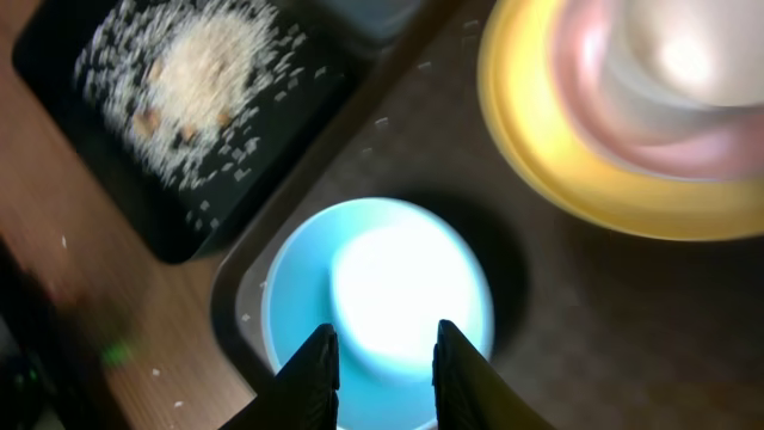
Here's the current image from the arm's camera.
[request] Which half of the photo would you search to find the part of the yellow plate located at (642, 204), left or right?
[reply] right
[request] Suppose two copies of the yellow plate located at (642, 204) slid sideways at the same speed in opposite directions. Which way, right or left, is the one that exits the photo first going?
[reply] right
